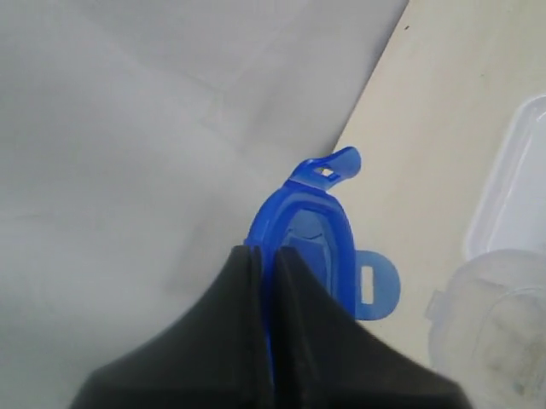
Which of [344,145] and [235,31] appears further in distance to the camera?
[344,145]

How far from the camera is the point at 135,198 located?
1.414 ft

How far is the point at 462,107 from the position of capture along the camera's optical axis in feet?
1.515

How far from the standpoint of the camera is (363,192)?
501 millimetres

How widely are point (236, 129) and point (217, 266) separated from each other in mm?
163

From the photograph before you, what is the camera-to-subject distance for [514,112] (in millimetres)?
415

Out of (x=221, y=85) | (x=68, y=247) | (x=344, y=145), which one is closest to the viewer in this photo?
(x=68, y=247)

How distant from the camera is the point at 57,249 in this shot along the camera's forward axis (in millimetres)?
394

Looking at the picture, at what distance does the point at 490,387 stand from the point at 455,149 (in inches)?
9.49

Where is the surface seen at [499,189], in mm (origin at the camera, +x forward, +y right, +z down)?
(383, 206, 4)

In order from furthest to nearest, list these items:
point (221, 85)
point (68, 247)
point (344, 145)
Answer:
point (344, 145)
point (221, 85)
point (68, 247)

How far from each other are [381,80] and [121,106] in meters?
0.347

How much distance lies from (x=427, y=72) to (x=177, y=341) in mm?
530

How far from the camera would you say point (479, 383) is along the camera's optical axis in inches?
10.72

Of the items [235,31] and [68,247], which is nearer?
[68,247]

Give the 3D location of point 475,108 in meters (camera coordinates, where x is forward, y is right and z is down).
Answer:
(0.450, 0.217, -0.081)

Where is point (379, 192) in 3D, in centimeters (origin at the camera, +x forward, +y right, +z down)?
(48.4, 12.4, 0.9)

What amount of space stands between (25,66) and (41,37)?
2.9 cm

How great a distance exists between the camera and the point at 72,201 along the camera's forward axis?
1.302ft

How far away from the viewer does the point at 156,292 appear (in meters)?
0.456

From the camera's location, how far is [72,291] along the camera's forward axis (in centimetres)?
40.6
